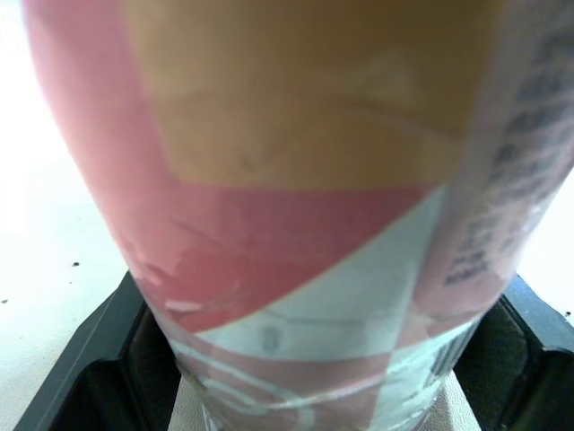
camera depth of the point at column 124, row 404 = 6.3 cm
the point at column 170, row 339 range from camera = 6.8 cm
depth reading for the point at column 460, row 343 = 6.6 cm
